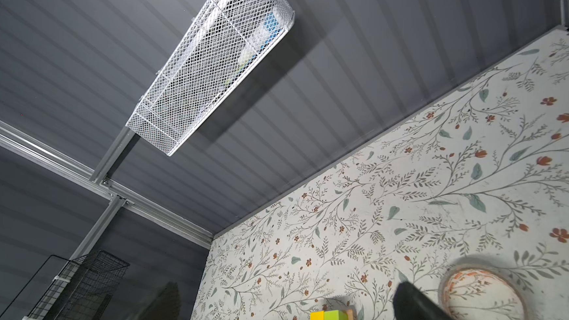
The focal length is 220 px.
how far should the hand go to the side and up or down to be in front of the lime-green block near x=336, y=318 83mm right; 281mm down
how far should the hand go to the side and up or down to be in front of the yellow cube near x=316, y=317 54mm right; 305mm down
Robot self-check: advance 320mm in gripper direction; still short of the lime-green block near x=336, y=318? no
